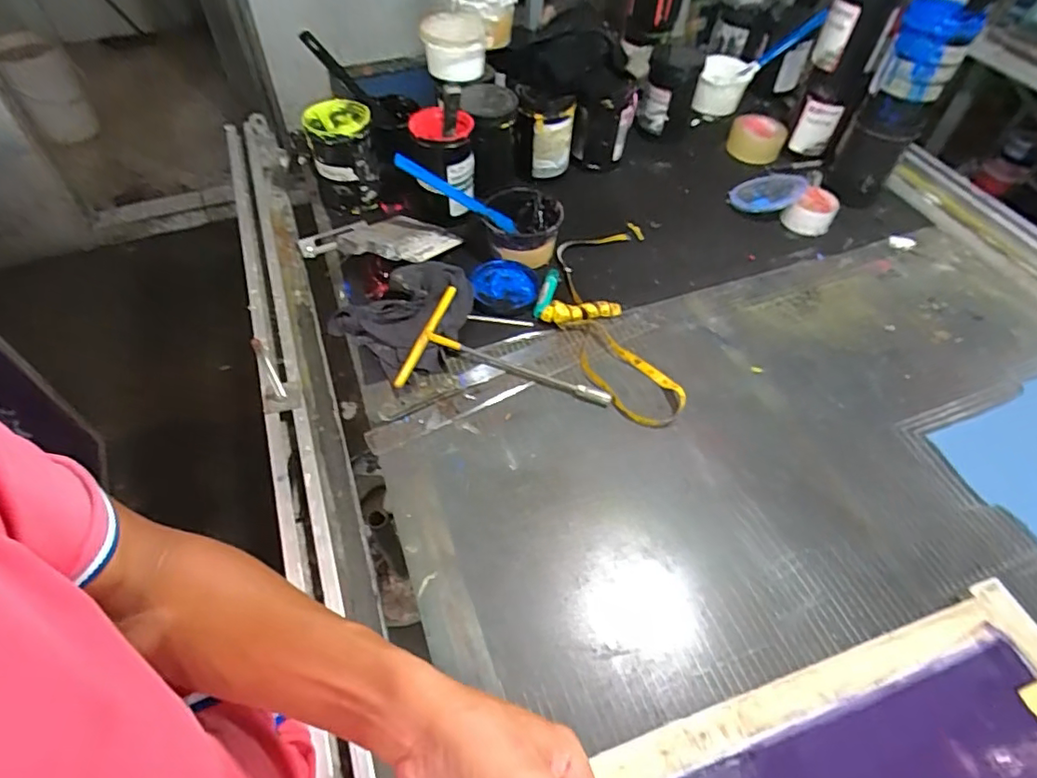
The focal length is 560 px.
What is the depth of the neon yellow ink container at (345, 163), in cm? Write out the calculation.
Endpoints: (334, 97), (350, 214)
Actual size ~ 20.6 cm
Apparent size = sqrt((350 - 334)**2 + (214 - 97)**2) = 118 px
Depth = focal length * actual size / apparent size = 560 * 20.6 / 118 = 97.8 cm
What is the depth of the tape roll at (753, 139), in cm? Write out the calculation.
Endpoints: (726, 139), (786, 139)
Actual size ~ 12.5 cm
Apparent size = 786 - 726 = 60 px
Depth = focal length * actual size / apparent size = 560 * 12.5 / 60 = 116.7 cm
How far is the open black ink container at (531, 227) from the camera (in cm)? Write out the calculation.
Endpoints: (525, 186), (525, 266)
Actual size ~ 13.7 cm
Apparent size = 266 - 186 = 80 px
Depth = focal length * actual size / apparent size = 560 * 13.7 / 80 = 95.9 cm
